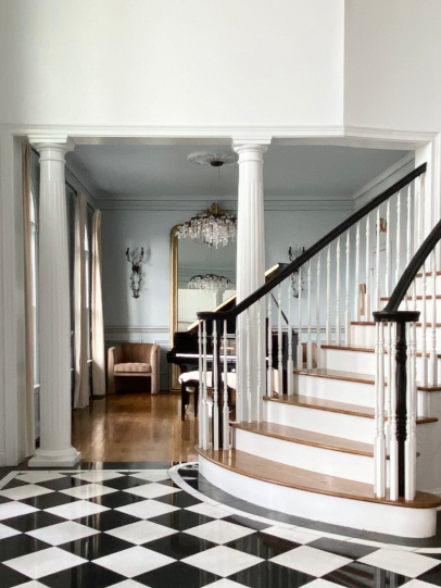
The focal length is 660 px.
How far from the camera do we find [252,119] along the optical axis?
5409 millimetres

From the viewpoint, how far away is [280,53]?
17.7ft

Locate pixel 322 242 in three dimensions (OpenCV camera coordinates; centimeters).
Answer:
(84, -42, 554)

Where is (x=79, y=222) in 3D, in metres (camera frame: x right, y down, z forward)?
(-1.99, -1.00, 9.36)

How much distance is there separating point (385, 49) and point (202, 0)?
1.50 m

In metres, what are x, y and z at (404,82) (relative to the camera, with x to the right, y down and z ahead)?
(1.48, -1.69, 5.46)

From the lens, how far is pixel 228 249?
11434mm

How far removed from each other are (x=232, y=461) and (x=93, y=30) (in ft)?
11.5

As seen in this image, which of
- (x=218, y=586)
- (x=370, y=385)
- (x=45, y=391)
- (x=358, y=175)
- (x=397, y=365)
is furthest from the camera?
(x=358, y=175)

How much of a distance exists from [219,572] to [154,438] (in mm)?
3459

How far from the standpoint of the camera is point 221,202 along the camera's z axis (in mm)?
11616

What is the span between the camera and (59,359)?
5485 millimetres

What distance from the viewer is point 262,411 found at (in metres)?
5.11

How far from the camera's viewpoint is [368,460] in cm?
390

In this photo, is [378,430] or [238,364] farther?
[238,364]

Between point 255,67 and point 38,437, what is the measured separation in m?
4.03

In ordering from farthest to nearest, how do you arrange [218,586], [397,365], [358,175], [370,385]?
[358,175] > [370,385] > [397,365] > [218,586]

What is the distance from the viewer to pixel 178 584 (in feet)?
9.65

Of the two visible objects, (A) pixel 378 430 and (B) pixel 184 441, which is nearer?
(A) pixel 378 430

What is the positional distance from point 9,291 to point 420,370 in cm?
326

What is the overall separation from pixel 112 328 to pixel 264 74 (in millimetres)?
6723

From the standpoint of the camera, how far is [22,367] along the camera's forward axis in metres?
5.41

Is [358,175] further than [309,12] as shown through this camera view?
Yes
